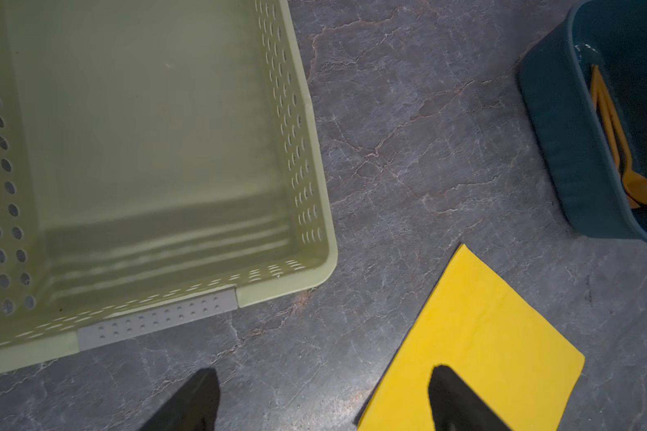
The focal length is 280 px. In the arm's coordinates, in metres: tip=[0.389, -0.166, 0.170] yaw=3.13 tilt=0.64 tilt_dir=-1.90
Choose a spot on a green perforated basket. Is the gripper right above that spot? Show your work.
Green perforated basket: pixel (123, 206)
Spot straight below the gripper: (276, 314)
Offset right in the image ≈ -0.124 m
Offset up in the image ≈ 0.085 m
Image right, in the arm's axes = (cos(yaw), sin(yaw)) = (cos(3.13), sin(3.13)) = (-1.000, 0.012)
Image up, in the arm's axes = (-sin(yaw), cos(yaw)) = (-0.012, -1.000)
Move = offset right * image right + offset up * image up = -0.124 * (-1.000, 0.012) + 0.085 * (-0.012, -1.000) = (0.123, -0.086) m
New position = tip + move = (0.389, -0.166) + (0.123, -0.086) = (0.512, -0.252) m
Distance to move = sqrt(0.123^2 + (-0.086)^2) = 0.150 m
Lined up (within 0.02 m)? 0.150 >= 0.02, so no
